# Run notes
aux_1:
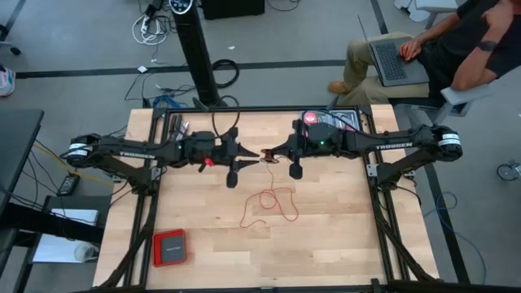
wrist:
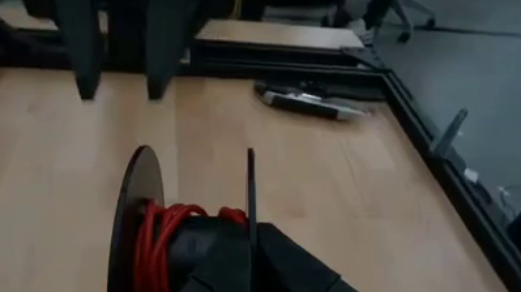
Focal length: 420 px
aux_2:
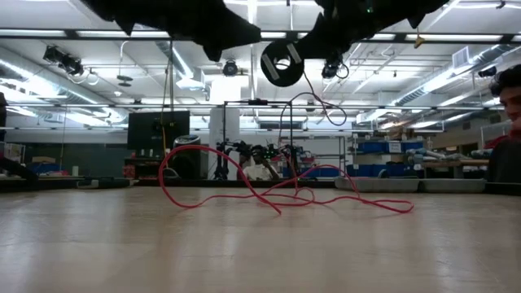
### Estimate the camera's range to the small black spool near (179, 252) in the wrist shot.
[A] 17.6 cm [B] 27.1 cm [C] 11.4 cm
C

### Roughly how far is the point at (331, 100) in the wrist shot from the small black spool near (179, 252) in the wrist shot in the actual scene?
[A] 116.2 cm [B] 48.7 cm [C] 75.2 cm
B

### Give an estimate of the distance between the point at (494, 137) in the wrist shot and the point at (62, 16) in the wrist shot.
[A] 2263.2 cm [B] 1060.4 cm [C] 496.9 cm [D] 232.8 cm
D

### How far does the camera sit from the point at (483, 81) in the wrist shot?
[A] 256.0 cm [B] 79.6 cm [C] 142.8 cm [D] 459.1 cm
A

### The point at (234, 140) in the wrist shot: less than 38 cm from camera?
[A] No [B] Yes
A

